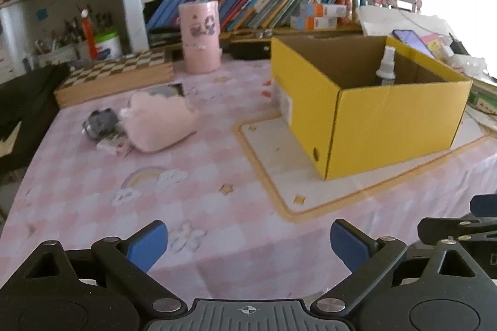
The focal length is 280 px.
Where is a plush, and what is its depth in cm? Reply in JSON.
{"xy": [156, 121], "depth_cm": 35.2}
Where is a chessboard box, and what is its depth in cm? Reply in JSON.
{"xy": [110, 77], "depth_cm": 53.8}
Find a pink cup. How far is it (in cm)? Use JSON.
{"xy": [200, 20], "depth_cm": 54.1}
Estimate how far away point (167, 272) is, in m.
0.246
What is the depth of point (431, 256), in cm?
7.4
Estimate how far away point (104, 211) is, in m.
0.298
